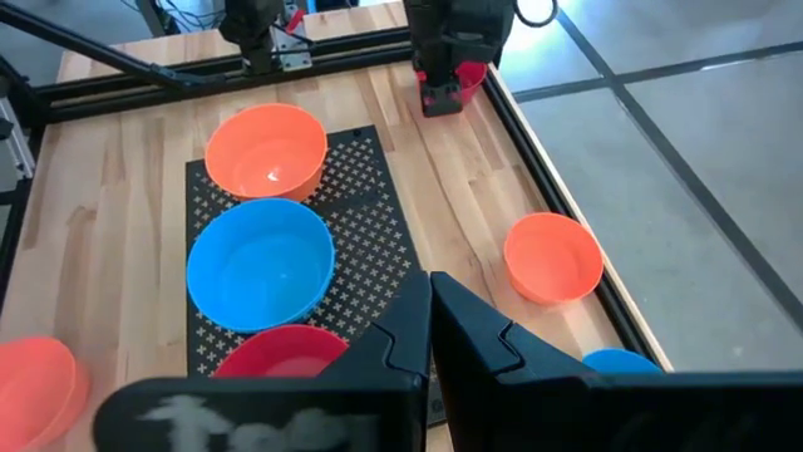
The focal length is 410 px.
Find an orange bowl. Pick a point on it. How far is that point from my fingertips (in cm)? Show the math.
Where the fingertips would meet: at (439, 294), depth ≈ 10.9 cm
Orange bowl: at (266, 148), depth ≈ 45.7 cm
Forward = object depth - fingertip depth = 45.7 - 10.9 = 34.8 cm
Right of the fingertips ≈ -15.9 cm
Down from the fingertips ≈ -10.3 cm
Straight-line distance = √(forward² + right² + down²) = √(34.8² + (-15.9)² + (-10.3)²) = 39.6 cm
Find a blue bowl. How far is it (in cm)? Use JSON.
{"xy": [260, 265], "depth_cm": 37.5}
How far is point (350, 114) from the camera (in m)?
0.682
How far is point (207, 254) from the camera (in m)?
0.352
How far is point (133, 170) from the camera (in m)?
0.618
